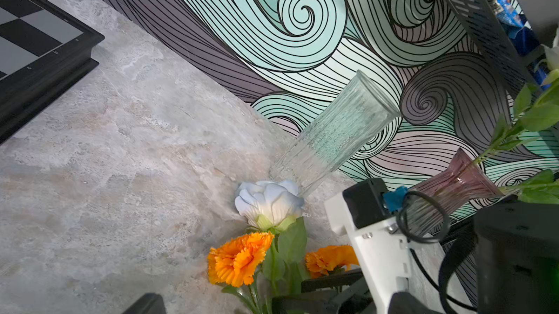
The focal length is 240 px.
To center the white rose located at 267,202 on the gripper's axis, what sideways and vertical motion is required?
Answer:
Left 1.0 centimeters, down 6.7 centimeters.
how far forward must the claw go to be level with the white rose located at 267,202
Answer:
16.7 centimeters.
